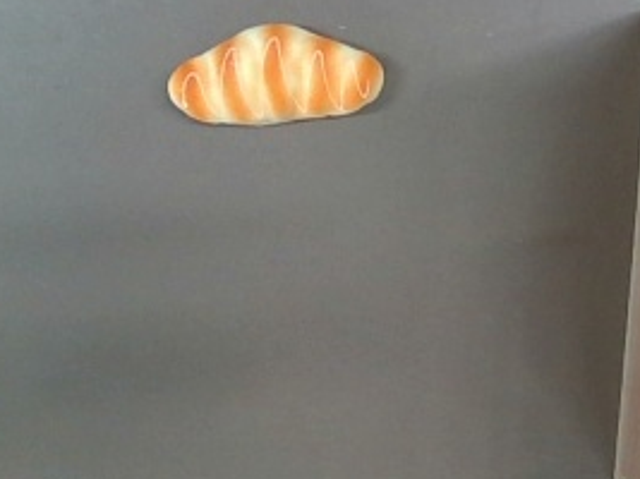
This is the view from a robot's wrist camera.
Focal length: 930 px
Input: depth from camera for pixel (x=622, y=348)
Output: It's roughly 625 mm from the lens.
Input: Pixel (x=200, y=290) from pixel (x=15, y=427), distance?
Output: Somewhere around 166 mm.
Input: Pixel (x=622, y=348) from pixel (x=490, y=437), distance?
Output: I'd say 110 mm.
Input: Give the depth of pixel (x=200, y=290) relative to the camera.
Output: Somewhere near 651 mm.
